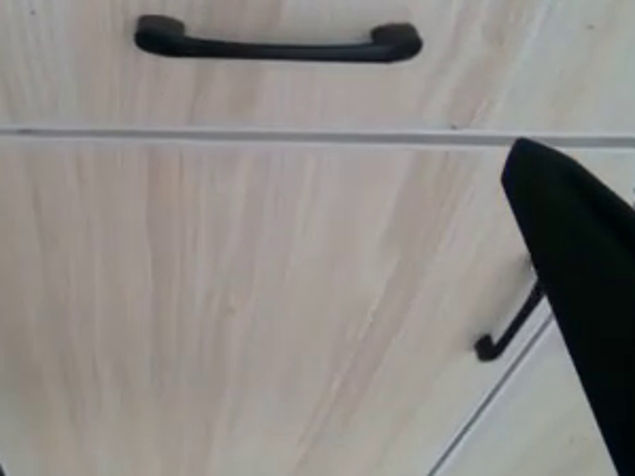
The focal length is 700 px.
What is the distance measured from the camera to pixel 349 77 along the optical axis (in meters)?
0.367

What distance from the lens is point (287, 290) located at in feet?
1.646

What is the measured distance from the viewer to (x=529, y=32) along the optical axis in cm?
35.9

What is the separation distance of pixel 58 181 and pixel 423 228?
0.231 metres

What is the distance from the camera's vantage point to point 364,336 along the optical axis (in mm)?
556

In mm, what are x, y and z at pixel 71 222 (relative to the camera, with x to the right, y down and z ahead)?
(-156, -9, 425)

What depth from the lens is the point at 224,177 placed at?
408mm

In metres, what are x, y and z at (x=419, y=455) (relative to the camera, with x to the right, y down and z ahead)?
(0.099, 0.221, 0.757)

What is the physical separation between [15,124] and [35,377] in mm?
293

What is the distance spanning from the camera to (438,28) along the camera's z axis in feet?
1.152

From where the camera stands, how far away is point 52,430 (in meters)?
0.651

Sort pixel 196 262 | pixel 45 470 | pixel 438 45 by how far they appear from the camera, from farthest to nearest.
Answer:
pixel 45 470 → pixel 196 262 → pixel 438 45

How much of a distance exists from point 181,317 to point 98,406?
173 mm

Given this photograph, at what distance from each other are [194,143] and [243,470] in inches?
18.76

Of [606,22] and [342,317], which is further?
[342,317]

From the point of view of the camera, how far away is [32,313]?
1.643 ft

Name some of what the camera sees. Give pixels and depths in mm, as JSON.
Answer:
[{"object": "drawer handle", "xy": [279, 52], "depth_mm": 332}]

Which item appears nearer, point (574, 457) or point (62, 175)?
point (62, 175)
